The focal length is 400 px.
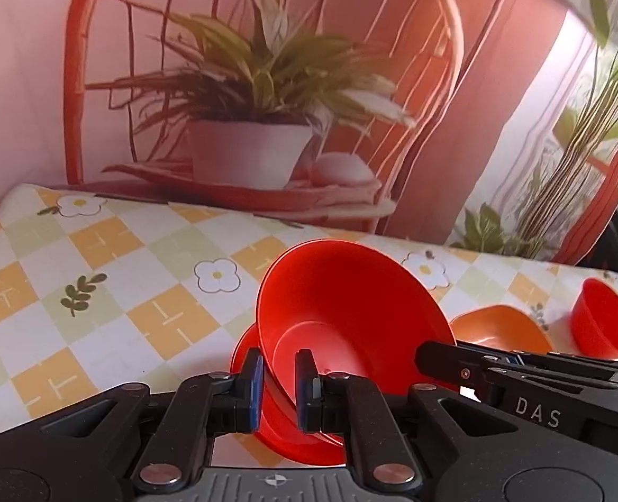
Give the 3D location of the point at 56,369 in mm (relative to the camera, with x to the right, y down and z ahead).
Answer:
(-188, 89, 244)

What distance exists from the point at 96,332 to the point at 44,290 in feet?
0.221

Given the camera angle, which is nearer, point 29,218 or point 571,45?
point 29,218

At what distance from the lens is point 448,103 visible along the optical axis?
430 mm

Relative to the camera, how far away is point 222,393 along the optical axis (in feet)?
0.329

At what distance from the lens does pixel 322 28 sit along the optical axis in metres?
0.331

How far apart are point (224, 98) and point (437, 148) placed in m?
0.279

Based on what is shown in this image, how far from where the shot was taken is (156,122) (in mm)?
377

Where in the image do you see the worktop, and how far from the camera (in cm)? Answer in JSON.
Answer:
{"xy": [99, 276], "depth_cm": 31.1}

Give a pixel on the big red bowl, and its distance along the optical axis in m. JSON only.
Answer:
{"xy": [352, 307], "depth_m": 0.219}

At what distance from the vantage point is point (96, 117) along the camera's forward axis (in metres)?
0.346

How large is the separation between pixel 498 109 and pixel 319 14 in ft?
0.883

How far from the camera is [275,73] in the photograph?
36.5cm

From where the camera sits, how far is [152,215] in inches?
15.00

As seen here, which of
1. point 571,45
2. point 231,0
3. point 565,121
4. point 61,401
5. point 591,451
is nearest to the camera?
point 591,451

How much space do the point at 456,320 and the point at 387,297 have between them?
0.154m

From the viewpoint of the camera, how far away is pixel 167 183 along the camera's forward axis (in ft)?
1.454

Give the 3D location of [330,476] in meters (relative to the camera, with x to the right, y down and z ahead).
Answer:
(0.004, 0.038, 0.059)

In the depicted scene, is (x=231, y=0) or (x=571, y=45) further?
(x=571, y=45)

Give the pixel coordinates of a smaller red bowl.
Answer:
[244,356]
